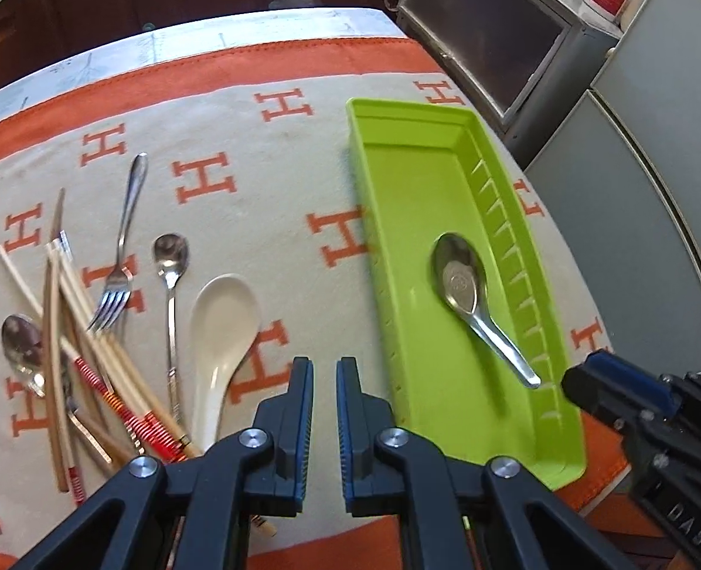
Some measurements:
In the depth comparison of the spot at [479, 499] and the spot at [442, 322], the closer one is the spot at [479, 499].
The camera's distance to the spot at [53, 57] is greater than its distance to the spot at [537, 323] by 30.5 cm.
The actual distance between the spot at [442, 322] and the spot at [132, 318] is close to 22.5 cm.
The distance between the lens and the spot at [283, 379] is 22.8 cm.
Going straight from the spot at [537, 323] to the spot at [479, 499] covers 21.1 cm.
Going straight from the spot at [53, 57] to the spot at [283, 379] covers 102.2 cm.
From the lens, the spot at [88, 354] is about 20.3 cm away.
